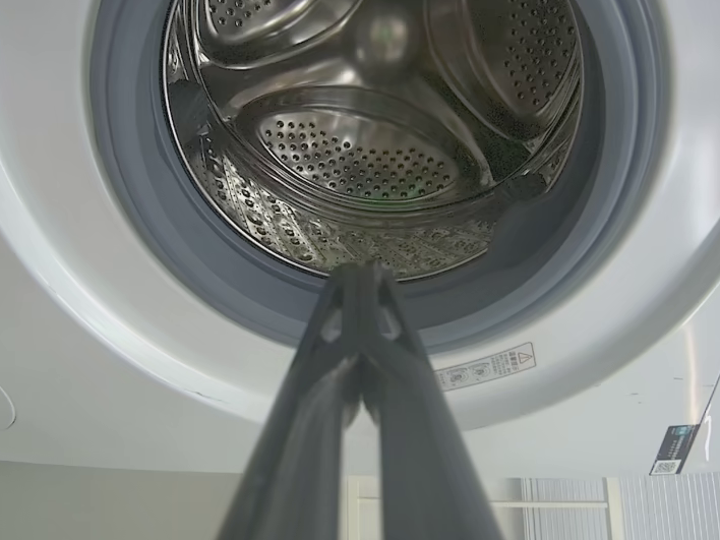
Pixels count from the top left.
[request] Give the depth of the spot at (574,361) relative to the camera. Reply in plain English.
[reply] 38.5cm, roughly.
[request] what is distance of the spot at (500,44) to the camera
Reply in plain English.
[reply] About 59.7cm.
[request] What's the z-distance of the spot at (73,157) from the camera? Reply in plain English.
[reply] I'd say 33.2cm.
